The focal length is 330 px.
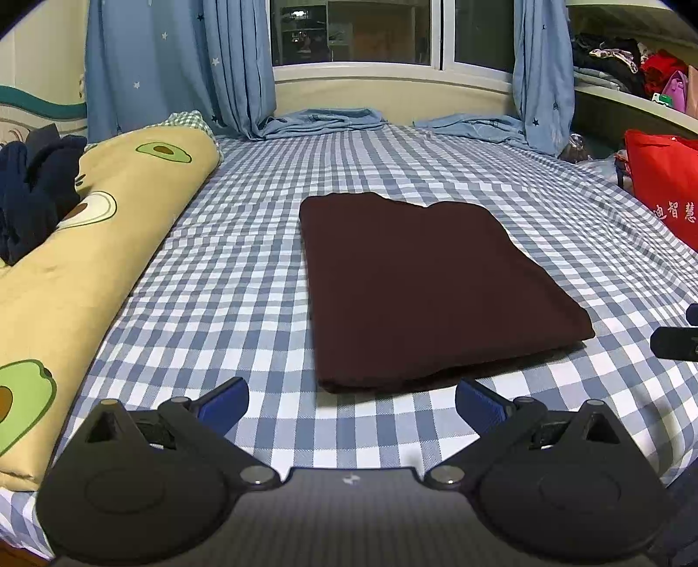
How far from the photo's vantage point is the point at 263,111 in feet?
3.629

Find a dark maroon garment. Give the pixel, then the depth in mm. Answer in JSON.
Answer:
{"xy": [431, 284], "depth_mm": 328}

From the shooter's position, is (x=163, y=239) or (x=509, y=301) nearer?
(x=509, y=301)

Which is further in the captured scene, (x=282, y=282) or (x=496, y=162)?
(x=496, y=162)

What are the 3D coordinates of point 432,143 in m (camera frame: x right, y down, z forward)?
(0.279, -0.566, 1.038)

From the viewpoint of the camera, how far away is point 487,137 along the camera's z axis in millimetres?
1161

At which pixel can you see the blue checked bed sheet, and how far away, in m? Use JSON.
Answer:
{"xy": [244, 271], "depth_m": 0.409}

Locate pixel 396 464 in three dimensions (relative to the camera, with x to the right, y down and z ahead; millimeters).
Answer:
(30, 117, 209)

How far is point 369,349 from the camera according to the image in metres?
0.254

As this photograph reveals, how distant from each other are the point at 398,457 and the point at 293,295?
0.220m

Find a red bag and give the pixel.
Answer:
(667,187)

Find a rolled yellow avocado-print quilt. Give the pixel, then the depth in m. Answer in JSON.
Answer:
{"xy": [87, 261], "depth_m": 0.299}

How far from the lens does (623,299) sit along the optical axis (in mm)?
353

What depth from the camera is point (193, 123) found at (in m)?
0.750

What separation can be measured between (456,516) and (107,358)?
372 millimetres

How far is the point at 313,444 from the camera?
0.222 meters

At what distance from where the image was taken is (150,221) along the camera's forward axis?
1.441 ft

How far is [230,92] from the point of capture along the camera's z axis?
3.356 ft

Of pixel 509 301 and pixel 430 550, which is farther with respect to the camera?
pixel 509 301

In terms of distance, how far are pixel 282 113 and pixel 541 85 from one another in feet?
3.856

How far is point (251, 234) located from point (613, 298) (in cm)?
56.6
